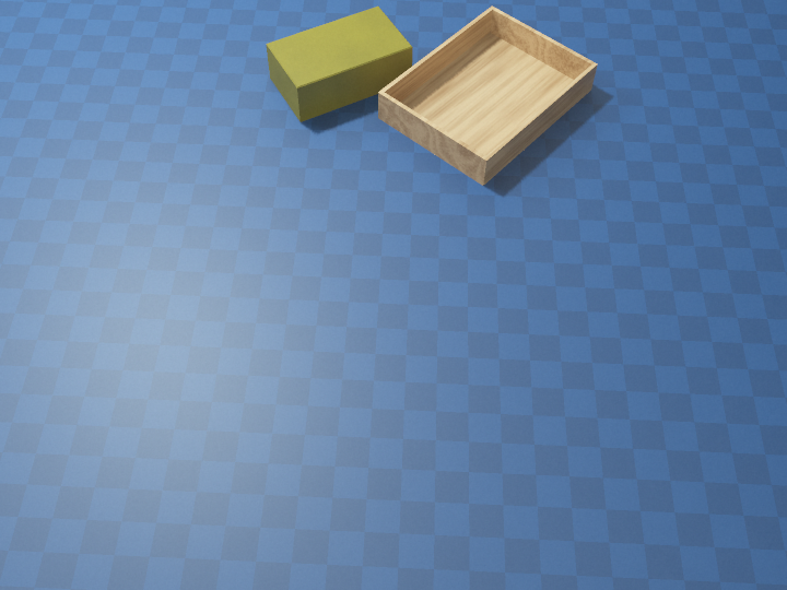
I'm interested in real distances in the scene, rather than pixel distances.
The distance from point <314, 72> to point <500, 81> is 141 mm.
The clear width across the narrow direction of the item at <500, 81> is 91 mm.
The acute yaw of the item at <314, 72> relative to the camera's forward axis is 60 deg.
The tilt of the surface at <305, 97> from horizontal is 90 deg.
